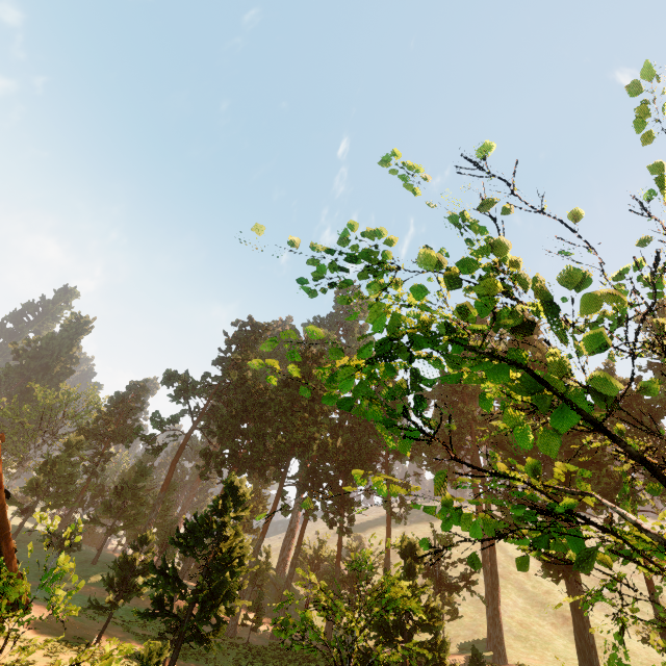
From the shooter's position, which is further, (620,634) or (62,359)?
(62,359)

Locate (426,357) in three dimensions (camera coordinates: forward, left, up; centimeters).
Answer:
(391, -109, -29)

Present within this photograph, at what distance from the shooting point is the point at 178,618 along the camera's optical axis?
1408 cm

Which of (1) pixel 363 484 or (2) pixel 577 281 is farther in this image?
(1) pixel 363 484

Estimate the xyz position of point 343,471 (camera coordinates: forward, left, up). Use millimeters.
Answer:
(36969, -1213, -15423)

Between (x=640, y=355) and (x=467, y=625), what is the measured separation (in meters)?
47.3

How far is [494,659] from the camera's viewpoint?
26.5 m

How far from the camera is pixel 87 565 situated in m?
37.8

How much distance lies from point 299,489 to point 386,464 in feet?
34.7

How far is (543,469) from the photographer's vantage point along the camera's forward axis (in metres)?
30.3

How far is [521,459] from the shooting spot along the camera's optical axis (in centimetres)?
3041

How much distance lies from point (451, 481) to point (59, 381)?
3180 inches

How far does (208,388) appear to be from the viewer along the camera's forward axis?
163 ft

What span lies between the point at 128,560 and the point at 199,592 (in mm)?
13654

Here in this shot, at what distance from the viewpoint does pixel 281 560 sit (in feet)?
148

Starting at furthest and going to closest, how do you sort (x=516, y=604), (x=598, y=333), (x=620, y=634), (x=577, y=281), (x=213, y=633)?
(x=516, y=604), (x=213, y=633), (x=620, y=634), (x=577, y=281), (x=598, y=333)

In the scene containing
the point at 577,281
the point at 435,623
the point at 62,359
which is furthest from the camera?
the point at 62,359

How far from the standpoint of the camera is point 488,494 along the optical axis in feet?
102

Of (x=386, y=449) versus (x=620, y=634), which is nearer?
(x=620, y=634)

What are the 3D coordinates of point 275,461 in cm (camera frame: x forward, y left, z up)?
(3775, 655, -1457)

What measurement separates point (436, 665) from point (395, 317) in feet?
68.5

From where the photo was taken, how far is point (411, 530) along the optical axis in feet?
234

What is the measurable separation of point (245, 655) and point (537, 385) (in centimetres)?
3329
